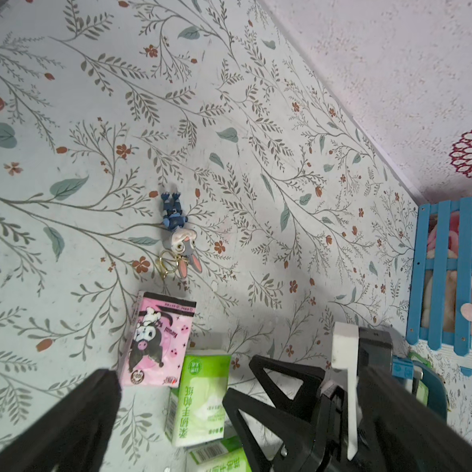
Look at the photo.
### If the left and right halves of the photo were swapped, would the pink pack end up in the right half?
Yes

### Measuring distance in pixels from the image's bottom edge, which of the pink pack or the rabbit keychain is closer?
The pink pack

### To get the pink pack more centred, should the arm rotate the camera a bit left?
Yes

